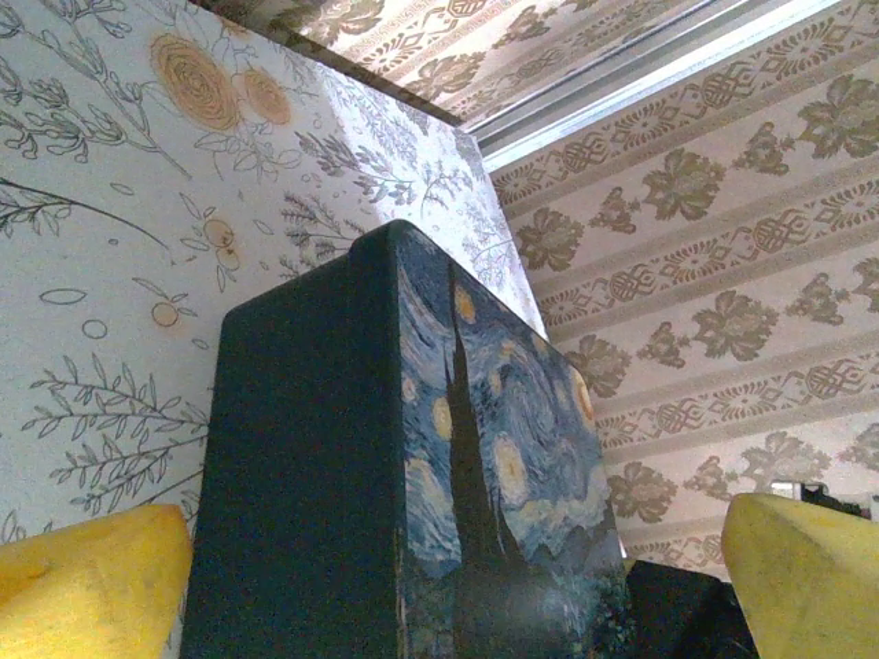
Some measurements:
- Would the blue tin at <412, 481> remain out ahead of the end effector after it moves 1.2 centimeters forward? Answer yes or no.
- yes
